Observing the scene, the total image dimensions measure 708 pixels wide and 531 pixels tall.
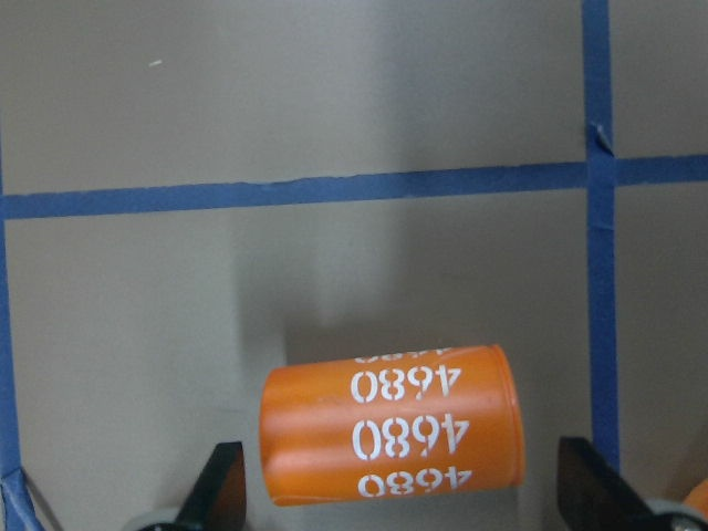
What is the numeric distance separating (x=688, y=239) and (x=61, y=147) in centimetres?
24.2

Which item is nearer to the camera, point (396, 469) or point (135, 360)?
point (396, 469)

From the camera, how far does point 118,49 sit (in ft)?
0.656

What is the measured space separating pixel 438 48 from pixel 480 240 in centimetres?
7.4

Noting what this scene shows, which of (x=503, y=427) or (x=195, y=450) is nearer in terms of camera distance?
(x=503, y=427)

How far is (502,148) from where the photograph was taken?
0.191 metres

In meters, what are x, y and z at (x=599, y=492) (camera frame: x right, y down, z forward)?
(0.056, 0.052, 0.118)

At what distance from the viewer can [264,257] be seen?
7.85 inches

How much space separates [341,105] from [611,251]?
0.115 m

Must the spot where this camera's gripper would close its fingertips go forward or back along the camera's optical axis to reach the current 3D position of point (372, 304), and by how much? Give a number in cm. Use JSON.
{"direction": "forward", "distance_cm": 3.7}

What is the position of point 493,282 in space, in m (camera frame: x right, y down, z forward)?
(0.052, 0.006, 0.193)

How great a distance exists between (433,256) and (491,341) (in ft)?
0.129

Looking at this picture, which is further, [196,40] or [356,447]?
[196,40]

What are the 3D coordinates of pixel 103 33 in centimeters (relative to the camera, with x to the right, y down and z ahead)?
(-9.9, -9.2, 20.0)

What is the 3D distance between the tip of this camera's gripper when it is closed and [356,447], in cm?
1.3

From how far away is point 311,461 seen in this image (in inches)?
6.28

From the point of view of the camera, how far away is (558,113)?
190 mm

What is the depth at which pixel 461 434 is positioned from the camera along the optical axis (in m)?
0.155

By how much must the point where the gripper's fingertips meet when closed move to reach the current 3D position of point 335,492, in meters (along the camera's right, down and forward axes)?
(-0.019, 0.014, 0.002)

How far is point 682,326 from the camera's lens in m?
0.189

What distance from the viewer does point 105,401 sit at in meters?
0.206

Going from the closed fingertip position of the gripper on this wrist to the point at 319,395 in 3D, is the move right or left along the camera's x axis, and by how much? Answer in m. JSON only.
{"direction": "left", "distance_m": 0.025}

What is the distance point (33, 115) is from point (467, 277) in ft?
0.597

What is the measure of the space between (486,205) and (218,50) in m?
0.118

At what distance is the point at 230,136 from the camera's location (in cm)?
19.8
